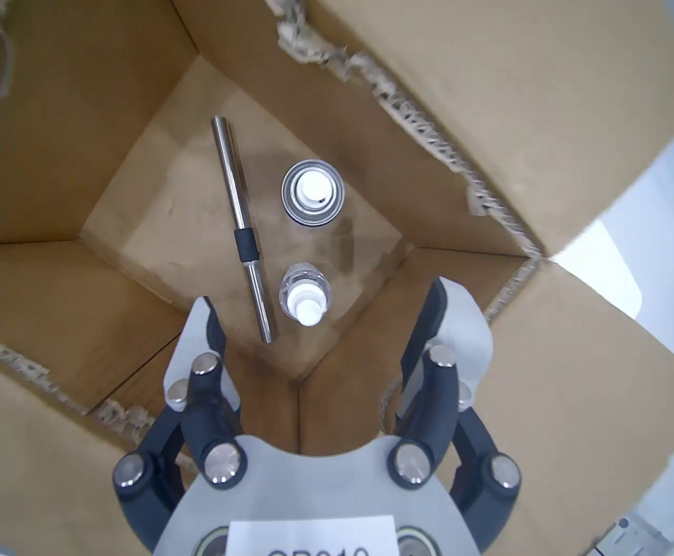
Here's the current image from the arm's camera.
What's the straight distance from pixel 531,303 over to pixel 344,414 in centimeters?
Answer:
16 cm
What's the camera's distance to pixel 545,77 in centimeters?
Answer:
11 cm
Distance from camera: which is greater, pixel 531,303 or pixel 344,414?
Answer:
pixel 344,414
In this picture, how far from the camera is pixel 270,107 in centimeters?
Answer:
23 cm
For this image, determine the depth of pixel 378,285. In centimeters, please.
Answer:
29 cm
In this picture, how far from the camera is pixel 532,386 in centimeters?
Answer:
15 cm
